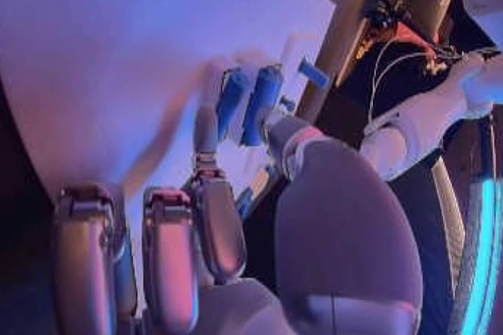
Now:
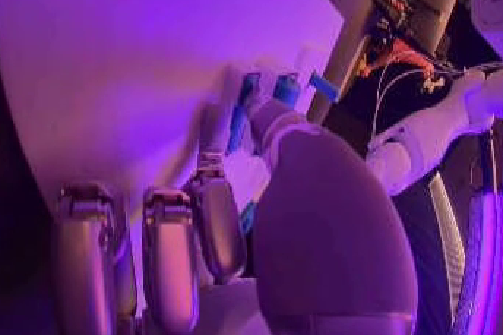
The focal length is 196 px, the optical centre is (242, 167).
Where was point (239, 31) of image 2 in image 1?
[221, 31]
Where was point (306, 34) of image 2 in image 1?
[293, 25]
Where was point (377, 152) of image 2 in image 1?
[373, 138]
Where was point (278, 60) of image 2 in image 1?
[261, 54]
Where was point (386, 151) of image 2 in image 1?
[382, 136]
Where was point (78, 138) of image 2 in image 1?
[76, 142]
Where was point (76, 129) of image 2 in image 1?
[75, 134]
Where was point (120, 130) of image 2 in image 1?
[113, 132]
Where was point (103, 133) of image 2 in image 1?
[98, 136]
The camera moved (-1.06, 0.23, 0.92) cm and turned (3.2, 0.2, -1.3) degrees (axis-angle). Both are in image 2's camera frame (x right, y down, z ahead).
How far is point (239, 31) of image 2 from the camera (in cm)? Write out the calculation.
Same point in image 1: (221, 31)
Lens distortion: too large to triangulate
Estimated depth ~ 10.9 cm
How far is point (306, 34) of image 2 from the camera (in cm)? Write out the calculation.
Same point in image 1: (293, 25)
Lens distortion: too large to triangulate
Estimated depth ~ 18.5 cm
